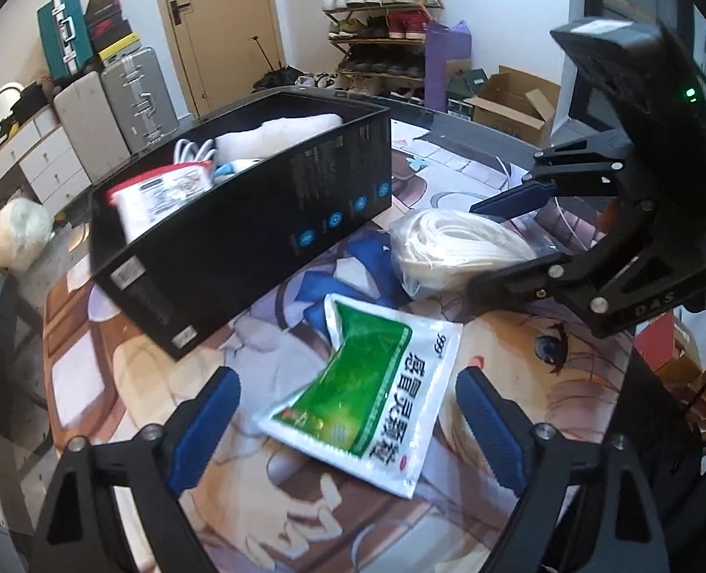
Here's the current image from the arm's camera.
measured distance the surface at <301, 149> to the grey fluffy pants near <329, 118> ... No grey fluffy pants in this image.
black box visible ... Yes.
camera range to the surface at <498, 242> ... 15.2cm.
